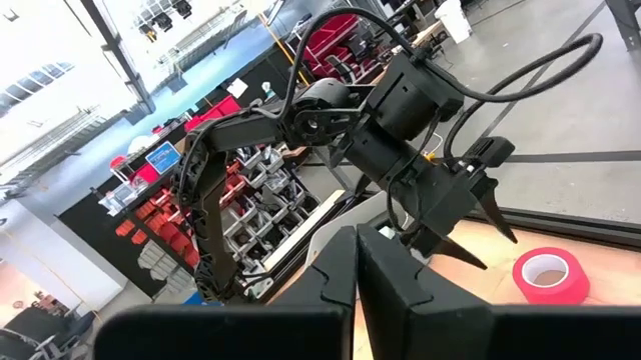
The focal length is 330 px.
depth to pixel column 210, row 74 - 4.69 m
lens-to-pixel column 594, row 264 distance - 0.32 m
pixel column 146, row 46 depth (from camera) - 3.98 m
estimated depth of pixel column 328, row 72 - 5.17 m
